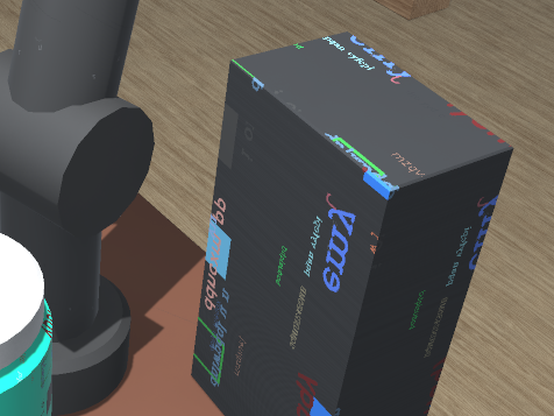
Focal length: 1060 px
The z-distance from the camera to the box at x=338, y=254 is 15.4 inches.
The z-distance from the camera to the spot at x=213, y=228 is 18.1 inches.
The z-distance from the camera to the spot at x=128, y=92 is 92.5 inches.
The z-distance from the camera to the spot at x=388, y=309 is 15.8 inches.
